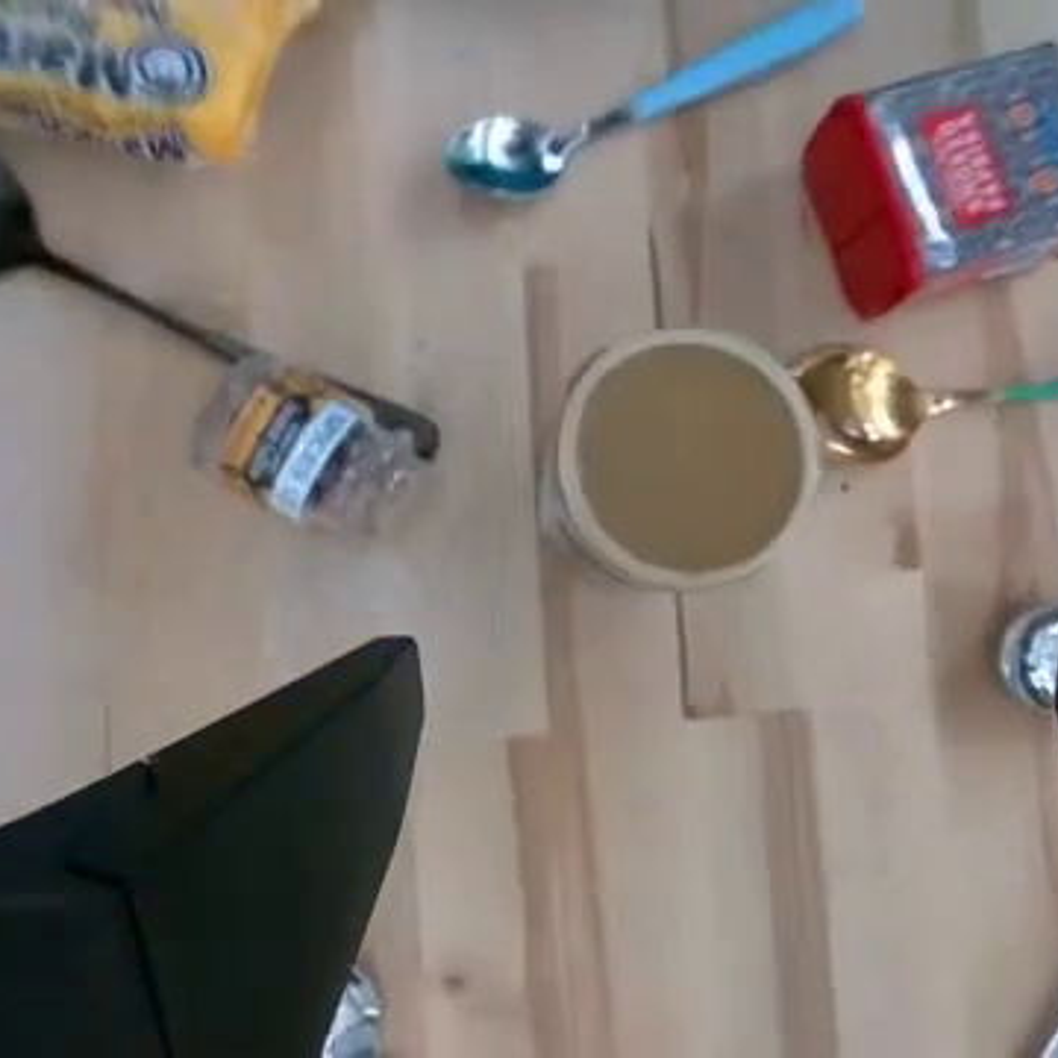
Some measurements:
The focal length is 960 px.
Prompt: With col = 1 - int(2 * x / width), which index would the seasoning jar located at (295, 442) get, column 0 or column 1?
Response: column 1

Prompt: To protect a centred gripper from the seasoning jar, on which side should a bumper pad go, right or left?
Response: left

